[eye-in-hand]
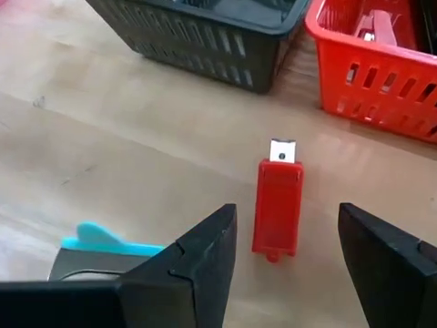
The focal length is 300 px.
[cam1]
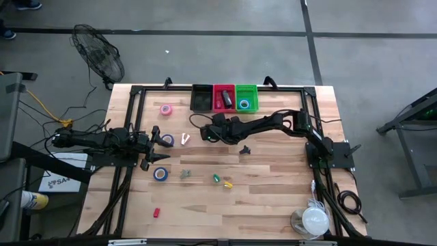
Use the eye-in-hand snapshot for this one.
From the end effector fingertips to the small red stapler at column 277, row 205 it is 7 mm.
